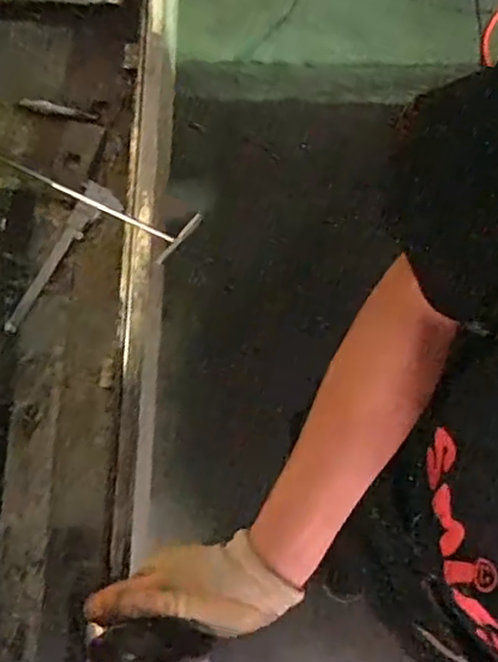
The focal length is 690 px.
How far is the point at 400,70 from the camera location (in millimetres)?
1657

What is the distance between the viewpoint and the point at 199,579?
18.37 inches

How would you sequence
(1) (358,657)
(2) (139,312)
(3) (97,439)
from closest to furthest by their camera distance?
(2) (139,312) < (3) (97,439) < (1) (358,657)

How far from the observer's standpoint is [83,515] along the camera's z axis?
0.890 metres

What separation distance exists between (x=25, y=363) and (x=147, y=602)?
1.783 ft

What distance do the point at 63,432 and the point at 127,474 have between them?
14.5 cm

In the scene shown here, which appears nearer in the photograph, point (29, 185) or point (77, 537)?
point (77, 537)

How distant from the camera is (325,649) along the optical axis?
151.7 centimetres

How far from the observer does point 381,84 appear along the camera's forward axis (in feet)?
5.555

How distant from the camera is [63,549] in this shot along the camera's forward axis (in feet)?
2.851

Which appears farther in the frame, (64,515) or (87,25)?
(87,25)

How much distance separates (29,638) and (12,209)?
0.559 meters

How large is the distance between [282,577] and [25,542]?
0.499 m

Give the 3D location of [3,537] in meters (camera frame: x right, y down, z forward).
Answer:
(-0.294, 0.248, 0.858)

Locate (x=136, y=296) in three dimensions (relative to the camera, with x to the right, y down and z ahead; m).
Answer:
(-0.133, -0.041, 0.830)

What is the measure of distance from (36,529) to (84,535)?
2.26 inches

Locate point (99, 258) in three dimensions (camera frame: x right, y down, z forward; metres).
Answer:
(-0.200, -0.098, 0.943)

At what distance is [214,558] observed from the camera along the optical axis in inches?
19.02

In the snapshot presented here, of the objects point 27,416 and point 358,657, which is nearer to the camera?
point 27,416

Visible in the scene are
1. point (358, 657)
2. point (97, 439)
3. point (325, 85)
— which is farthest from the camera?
point (325, 85)

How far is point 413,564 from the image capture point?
647 mm

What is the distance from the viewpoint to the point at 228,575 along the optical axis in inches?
18.44

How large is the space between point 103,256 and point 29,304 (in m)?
0.120
